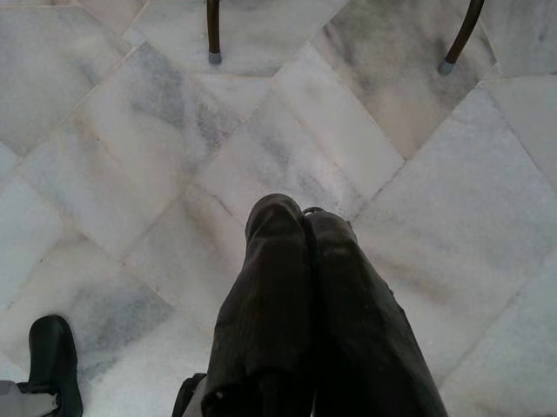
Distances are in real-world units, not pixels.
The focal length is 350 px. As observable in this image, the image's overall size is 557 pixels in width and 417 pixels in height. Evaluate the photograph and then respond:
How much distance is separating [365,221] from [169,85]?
478 millimetres

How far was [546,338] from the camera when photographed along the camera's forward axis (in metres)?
0.687

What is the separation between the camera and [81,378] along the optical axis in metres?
0.636

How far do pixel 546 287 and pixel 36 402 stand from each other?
0.927 m

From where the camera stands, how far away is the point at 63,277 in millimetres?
654

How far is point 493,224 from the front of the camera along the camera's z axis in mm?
706

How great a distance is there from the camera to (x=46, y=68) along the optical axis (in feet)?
2.319

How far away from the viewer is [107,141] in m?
0.690

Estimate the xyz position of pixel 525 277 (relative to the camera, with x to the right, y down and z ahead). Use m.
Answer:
(0.495, 0.146, 0.697)

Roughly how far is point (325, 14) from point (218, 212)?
0.472 meters

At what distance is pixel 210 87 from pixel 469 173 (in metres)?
0.556

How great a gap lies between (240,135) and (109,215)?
296 millimetres

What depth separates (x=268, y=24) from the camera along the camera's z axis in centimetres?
72.9

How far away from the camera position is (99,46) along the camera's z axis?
714 millimetres

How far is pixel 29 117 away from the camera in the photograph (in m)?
0.693

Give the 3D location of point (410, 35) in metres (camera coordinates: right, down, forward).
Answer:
(0.281, -0.360, 0.741)

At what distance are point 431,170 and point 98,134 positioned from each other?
0.668 metres

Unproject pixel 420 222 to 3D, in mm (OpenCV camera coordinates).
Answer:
(285, 37, 699)
